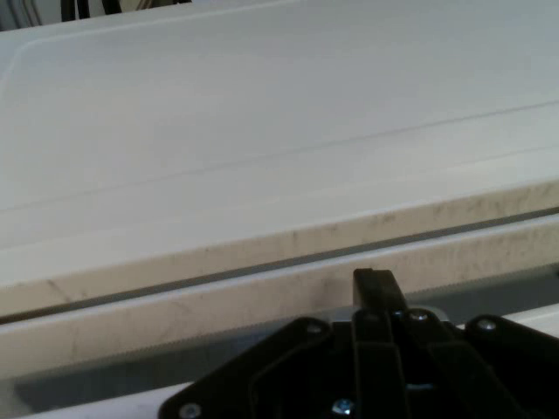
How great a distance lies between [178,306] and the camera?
184 mm
